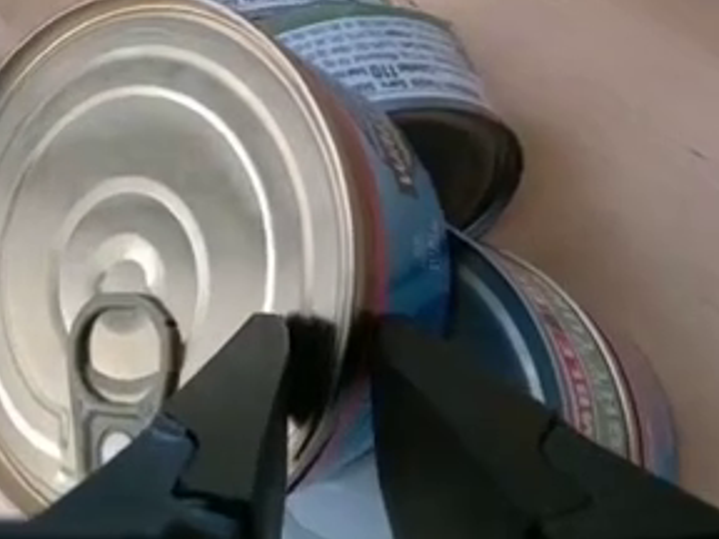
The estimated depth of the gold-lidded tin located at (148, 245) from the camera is 0.119 m.
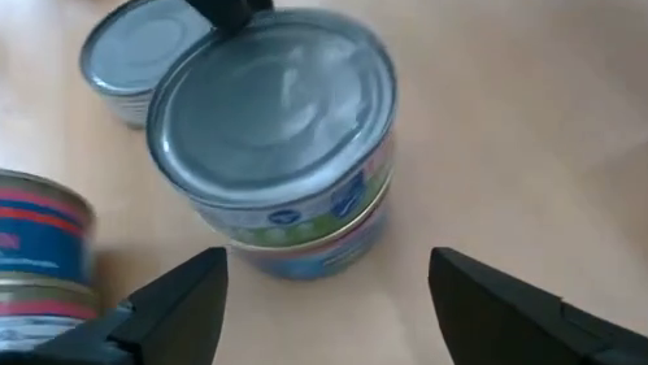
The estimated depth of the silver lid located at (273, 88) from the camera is 0.148 m.
